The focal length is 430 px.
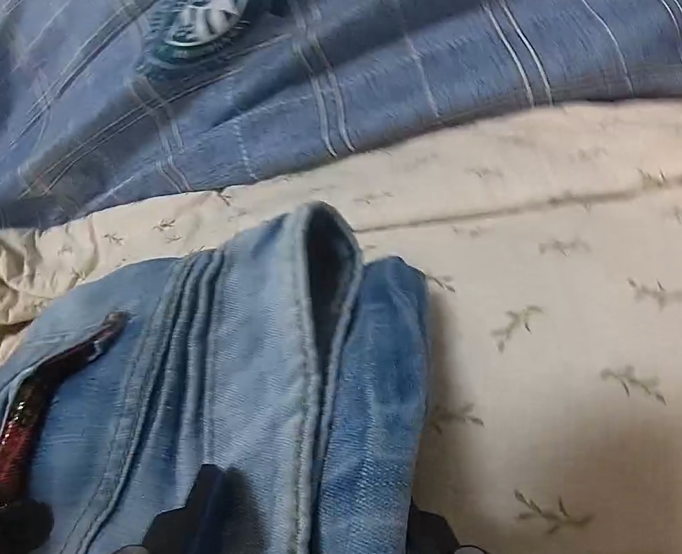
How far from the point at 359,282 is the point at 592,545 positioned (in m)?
0.118

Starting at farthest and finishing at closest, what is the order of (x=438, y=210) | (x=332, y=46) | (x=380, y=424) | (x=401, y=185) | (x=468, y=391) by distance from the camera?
1. (x=332, y=46)
2. (x=401, y=185)
3. (x=438, y=210)
4. (x=468, y=391)
5. (x=380, y=424)

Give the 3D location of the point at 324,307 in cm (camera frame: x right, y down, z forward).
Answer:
(-0.5, 1.0, 14.1)

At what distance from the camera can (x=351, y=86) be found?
0.327 m

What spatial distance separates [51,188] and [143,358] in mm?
362

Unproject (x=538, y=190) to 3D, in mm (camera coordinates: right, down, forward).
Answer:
(113, -54, 224)

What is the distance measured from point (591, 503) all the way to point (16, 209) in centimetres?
57.0

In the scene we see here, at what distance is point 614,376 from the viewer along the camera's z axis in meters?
0.131

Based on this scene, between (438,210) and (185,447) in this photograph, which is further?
(438,210)

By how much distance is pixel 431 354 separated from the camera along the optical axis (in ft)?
0.558

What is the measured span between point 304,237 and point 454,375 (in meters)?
0.077

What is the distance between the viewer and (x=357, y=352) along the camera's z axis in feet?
0.421

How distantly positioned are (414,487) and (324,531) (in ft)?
0.169

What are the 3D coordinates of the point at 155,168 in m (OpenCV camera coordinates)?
(-0.177, -0.113, 0.383)

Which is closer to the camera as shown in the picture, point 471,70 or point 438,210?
point 438,210

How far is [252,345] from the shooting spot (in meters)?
0.135

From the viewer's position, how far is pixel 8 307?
355mm

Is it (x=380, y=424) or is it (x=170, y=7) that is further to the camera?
(x=170, y=7)

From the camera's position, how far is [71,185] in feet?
1.274

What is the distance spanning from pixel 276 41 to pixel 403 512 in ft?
1.175

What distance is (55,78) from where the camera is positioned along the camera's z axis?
38.6 centimetres

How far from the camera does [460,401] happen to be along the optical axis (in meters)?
0.148

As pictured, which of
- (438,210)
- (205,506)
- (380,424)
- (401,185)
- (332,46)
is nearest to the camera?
(205,506)
